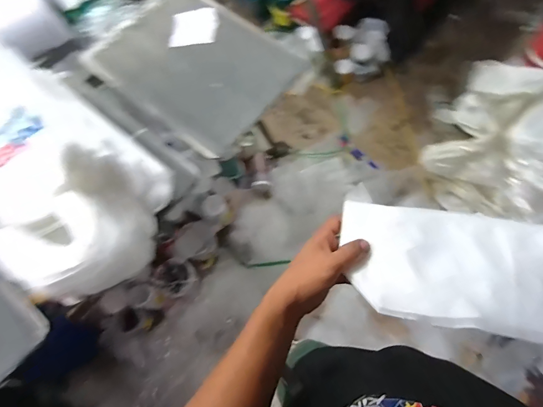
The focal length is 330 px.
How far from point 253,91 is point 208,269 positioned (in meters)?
0.91

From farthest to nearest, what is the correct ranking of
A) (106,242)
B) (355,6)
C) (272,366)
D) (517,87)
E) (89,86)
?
1. (355,6)
2. (517,87)
3. (89,86)
4. (106,242)
5. (272,366)

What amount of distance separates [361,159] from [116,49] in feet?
3.92

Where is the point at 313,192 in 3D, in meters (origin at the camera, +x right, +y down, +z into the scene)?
(0.229, -0.060, 1.738)

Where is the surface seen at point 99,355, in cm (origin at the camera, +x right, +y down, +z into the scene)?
(-75.7, 67.7, 155.8)

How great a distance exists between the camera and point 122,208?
648mm

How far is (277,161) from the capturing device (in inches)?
67.68

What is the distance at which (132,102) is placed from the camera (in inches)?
39.07

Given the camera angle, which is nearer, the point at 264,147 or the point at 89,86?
the point at 89,86

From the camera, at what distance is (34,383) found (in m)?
1.34

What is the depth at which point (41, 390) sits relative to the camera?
1357 millimetres

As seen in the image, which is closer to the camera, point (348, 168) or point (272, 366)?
point (272, 366)

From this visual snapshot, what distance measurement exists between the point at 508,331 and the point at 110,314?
1.49 m

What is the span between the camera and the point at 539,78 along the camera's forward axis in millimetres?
1460

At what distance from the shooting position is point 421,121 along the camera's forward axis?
5.913 ft

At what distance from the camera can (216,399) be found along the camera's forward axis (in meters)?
0.36

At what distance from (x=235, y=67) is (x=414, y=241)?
29.44 inches

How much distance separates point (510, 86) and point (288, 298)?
1811 mm

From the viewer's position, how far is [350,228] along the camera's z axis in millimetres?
407

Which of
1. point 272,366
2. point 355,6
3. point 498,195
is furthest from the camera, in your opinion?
point 355,6

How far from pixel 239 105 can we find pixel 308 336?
1.03m

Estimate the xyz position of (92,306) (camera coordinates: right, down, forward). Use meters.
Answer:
(-0.790, 0.460, 1.570)

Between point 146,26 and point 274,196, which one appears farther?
point 274,196
